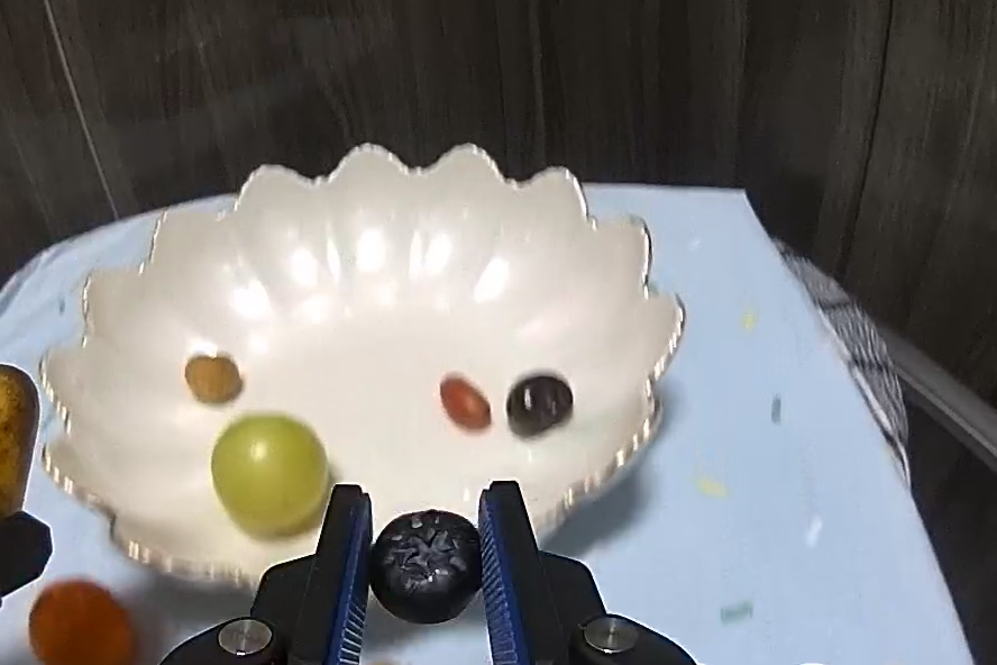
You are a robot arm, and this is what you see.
Determine whether the brown longan at [213, 381] is down or up from the bowl at [368, 246] in the image. Answer: down
In terms of the image's left and right, which way does the dark grape at [539, 406] go to reach the bowl at [368, 246]? Answer: left
is the dark grape at [539, 406] down or up from the bowl at [368, 246] in the photo? one word answer Answer: down
The bowl at [368, 246] won't move. To reach it, does the dark blueberry at [427, 566] go up or down in the image? Answer: up
Is the green grape at [270, 473] under 80 mm wide? Answer: Yes.
